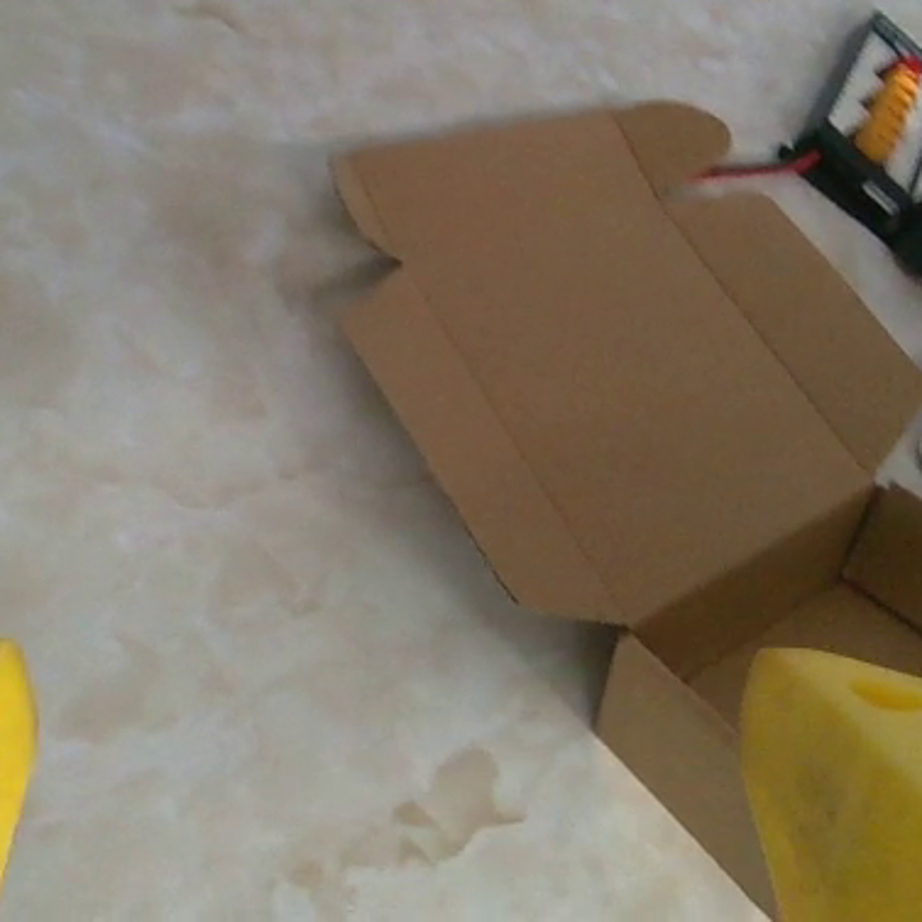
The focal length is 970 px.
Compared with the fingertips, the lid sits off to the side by 3.5 inches to the right.
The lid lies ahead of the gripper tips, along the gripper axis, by 10.4 inches.
